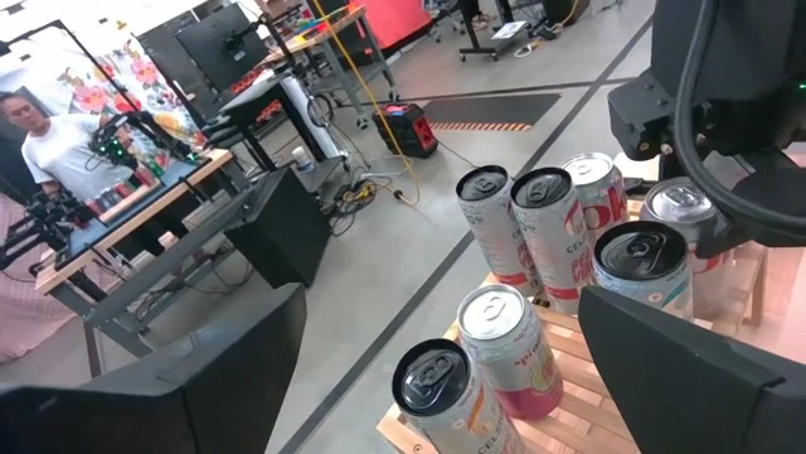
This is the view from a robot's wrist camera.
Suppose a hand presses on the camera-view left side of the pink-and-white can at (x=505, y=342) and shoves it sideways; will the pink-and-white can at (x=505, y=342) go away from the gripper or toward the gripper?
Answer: away from the gripper
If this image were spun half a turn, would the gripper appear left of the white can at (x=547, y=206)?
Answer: no
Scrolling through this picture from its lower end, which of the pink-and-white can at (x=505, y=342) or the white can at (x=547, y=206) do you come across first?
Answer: the pink-and-white can
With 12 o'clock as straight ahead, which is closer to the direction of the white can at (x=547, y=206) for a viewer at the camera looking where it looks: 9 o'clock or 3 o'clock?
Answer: 3 o'clock
